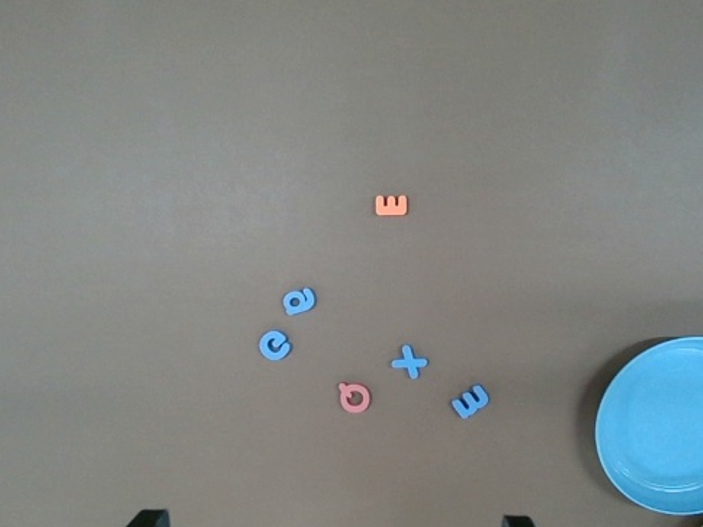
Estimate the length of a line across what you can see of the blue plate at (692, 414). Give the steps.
Actual span ≈ 19.6 cm
Opposite edges: (689, 337), (689, 513)
Span in pixels = 513 - 337 = 176 px
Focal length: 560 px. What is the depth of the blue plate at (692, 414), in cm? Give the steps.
Depth = focal length * actual span / span in pixels = 560 * 19.6 / 176 = 62.4 cm
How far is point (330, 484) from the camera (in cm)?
64.6
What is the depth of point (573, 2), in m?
0.56
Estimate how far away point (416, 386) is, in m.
0.62
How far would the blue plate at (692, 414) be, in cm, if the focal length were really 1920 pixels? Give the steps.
Depth = focal length * actual span / span in pixels = 1920 * 19.6 / 176 = 213.8 cm
